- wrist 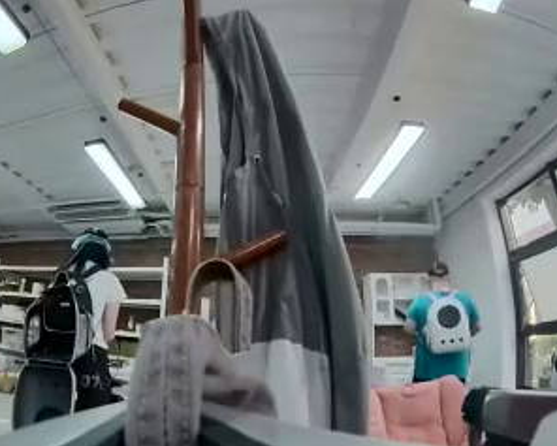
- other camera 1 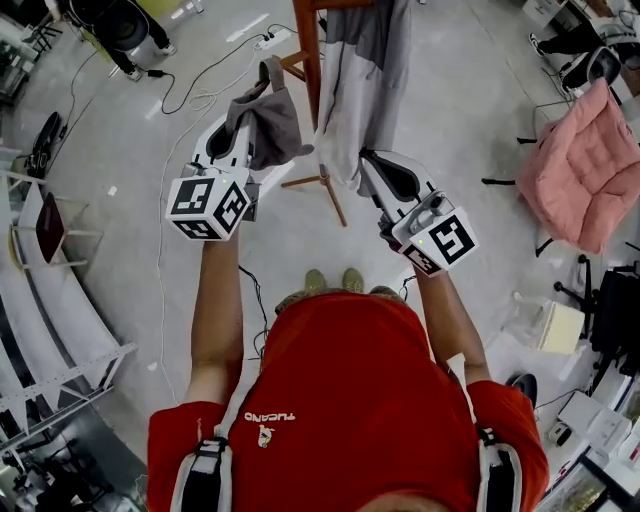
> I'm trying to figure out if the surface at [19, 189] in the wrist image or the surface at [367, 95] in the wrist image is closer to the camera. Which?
Between the surface at [19, 189] in the wrist image and the surface at [367, 95] in the wrist image, the one more in the foreground is the surface at [367, 95] in the wrist image.
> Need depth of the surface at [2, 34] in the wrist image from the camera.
The scene depth at the surface at [2, 34] in the wrist image is 2.9 ft.
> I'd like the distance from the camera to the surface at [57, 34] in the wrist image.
The picture puts the surface at [57, 34] in the wrist image at a depth of 4.3 ft.
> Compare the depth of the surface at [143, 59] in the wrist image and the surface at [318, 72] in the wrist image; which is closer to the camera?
From the camera's viewpoint, the closer of the surface at [143, 59] in the wrist image and the surface at [318, 72] in the wrist image is the surface at [143, 59] in the wrist image.
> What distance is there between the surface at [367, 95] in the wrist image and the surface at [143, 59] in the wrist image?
The surface at [143, 59] in the wrist image lies at a distance from the surface at [367, 95] in the wrist image of about 5.4 ft.
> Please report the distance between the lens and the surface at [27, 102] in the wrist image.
Relative to the camera, the surface at [27, 102] in the wrist image sits at a depth of 5.5 ft.
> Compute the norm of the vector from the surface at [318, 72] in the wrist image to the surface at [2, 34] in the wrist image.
Going straight from the surface at [318, 72] in the wrist image to the surface at [2, 34] in the wrist image covers 6.7 ft.
